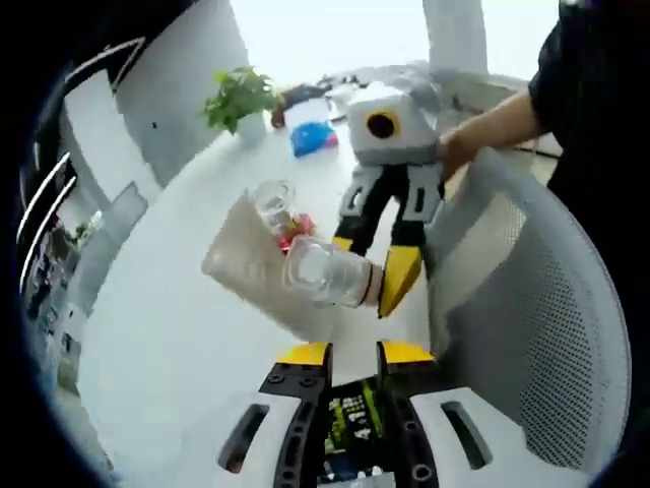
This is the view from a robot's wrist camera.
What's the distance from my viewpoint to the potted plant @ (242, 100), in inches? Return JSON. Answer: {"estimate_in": 23.7}
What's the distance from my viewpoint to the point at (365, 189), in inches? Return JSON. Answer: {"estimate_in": 7.4}
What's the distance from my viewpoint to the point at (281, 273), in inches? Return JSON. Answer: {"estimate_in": 5.8}
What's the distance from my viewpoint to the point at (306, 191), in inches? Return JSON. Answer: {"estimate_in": 17.1}
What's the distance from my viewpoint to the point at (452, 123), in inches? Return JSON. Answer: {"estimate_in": 60.9}
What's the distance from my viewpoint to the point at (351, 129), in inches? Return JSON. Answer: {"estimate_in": 6.4}
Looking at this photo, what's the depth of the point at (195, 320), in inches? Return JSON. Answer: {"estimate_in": 10.9}
